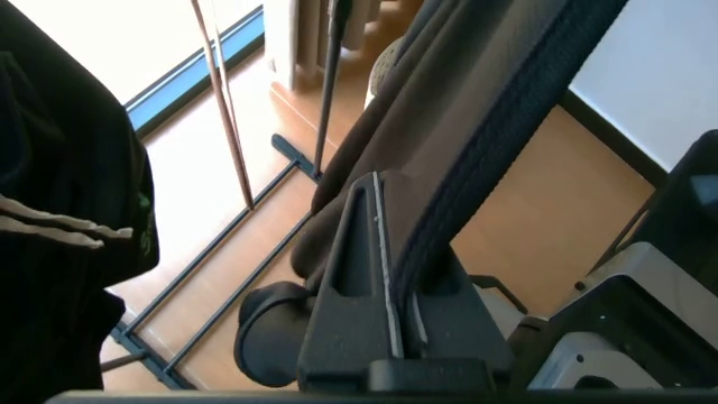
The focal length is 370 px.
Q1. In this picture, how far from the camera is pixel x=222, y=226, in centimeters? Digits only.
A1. 114.8

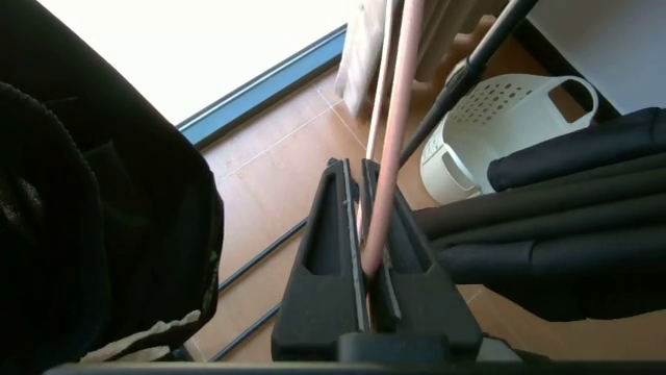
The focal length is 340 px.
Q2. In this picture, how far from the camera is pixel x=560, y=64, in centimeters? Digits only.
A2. 127.7

